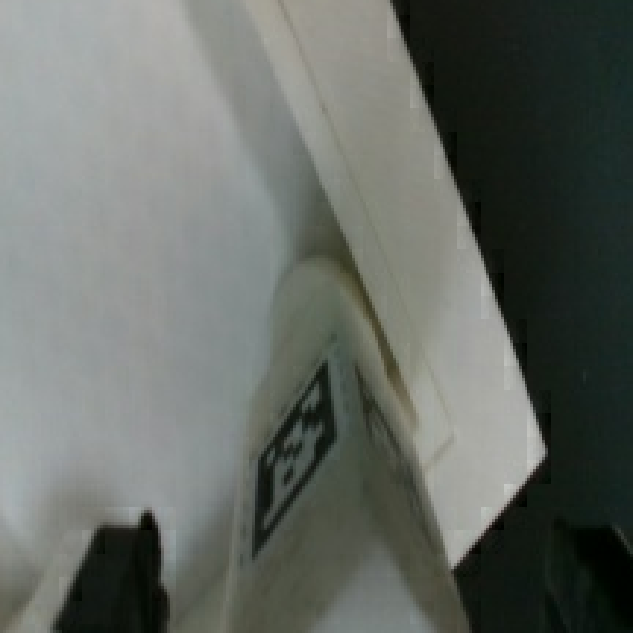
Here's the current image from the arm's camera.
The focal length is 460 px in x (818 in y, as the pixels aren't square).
Camera-to-point at (118,265) range? Roughly is fine.
Answer: 0.14m
The point at (60,230): more than 0.3m from the lens or not? True or false?
Answer: false
Report the depth value at the point at (16,306). Roughly is fine.
Answer: 0.14m
Give me the direct distance from the point at (118,265) to the point at (420,499). Roughly is fine.
Answer: 0.10m
